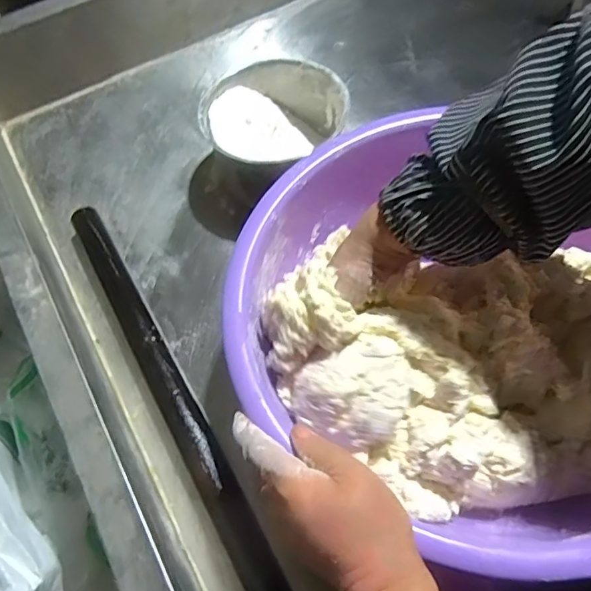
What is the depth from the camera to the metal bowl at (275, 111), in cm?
56.5
